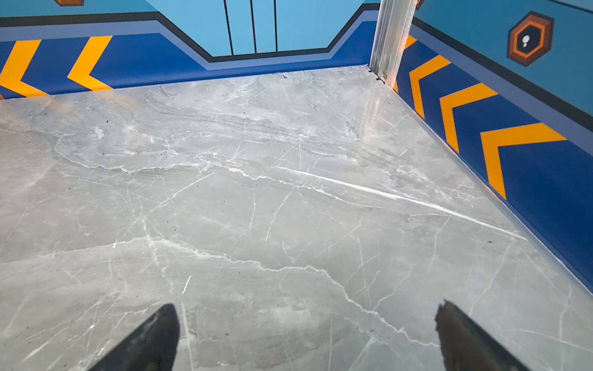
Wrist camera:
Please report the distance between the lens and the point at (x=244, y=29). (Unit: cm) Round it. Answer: 39 centimeters
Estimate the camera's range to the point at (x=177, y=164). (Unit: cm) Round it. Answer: 27 centimeters
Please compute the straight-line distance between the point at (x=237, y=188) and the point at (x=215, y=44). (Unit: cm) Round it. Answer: 26 centimeters
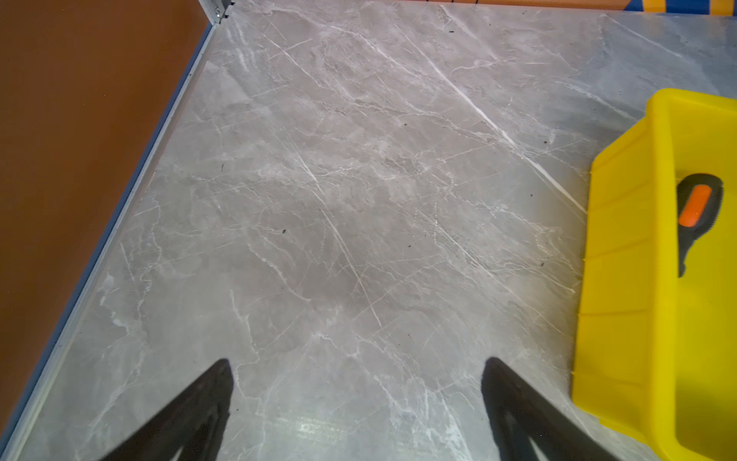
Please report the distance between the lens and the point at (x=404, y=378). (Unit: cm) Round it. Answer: 21 centimeters
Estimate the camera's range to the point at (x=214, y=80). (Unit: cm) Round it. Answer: 33 centimeters
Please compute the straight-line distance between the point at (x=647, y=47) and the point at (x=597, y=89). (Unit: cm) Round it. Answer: 10 centimeters
